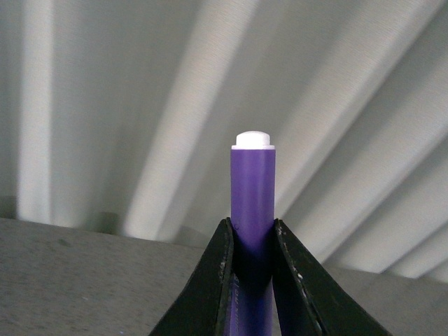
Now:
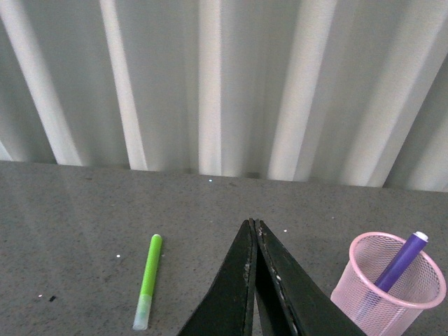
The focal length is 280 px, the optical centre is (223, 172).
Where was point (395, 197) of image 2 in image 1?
hidden
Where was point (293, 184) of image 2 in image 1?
[153, 246]
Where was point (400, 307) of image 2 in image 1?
out of view
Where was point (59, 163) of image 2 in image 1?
out of view
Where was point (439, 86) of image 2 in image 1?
[328, 163]
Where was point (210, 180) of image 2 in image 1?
[27, 232]
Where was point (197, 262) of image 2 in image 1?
out of view
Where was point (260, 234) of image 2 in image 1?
on the gripper
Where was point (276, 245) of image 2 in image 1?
on the gripper
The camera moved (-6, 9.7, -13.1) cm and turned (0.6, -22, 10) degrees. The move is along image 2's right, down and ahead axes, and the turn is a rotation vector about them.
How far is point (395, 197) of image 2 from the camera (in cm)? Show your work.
In image 1: hidden, so can't triangulate
Depth by eye ≈ 54.7 cm
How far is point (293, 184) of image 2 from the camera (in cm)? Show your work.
In image 1: (153, 246)
Lens distortion: small
With the camera's turn undone = (153, 246) rotated by (-0.6, 22, -10) degrees = (276, 250)
Disparity in y = 250 − 184 = 66 px
Pixels from centre = 250 − 172 = 78 px
Depth = (focal length × move down − pixels from centre × move ahead) ÷ disparity = (280 × 9.7 − 78 × (-13.1)) ÷ 66 = (2716 − (-1021.8)) ÷ 66 = 3737.8 ÷ 66 = 56.6 cm
